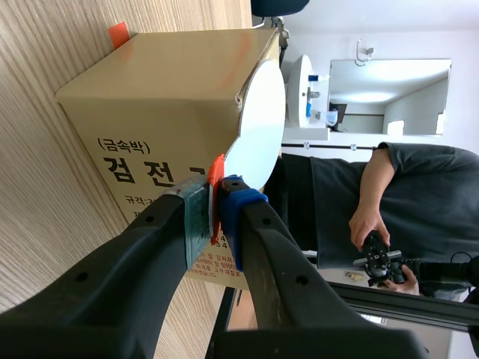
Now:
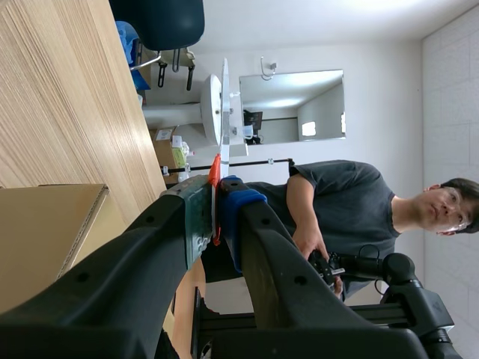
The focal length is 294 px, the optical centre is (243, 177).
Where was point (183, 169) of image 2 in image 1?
hidden
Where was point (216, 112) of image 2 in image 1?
[303, 94]
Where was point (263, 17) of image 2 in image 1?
out of view
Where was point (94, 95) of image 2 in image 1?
[228, 20]
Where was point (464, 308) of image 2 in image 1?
out of view
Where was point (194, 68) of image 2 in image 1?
[286, 48]
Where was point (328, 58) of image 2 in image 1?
[436, 46]
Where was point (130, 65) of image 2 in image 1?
hidden
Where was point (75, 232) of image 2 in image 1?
[262, 46]
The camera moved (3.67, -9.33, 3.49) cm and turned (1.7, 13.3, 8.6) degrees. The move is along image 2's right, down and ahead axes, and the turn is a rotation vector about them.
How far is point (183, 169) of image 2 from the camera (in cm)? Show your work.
Same point in image 1: hidden, so can't triangulate
Estimated depth ~ 183.8 cm
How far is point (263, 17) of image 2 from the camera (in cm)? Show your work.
Same point in image 1: out of view, so can't triangulate
Estimated depth ~ 190.8 cm
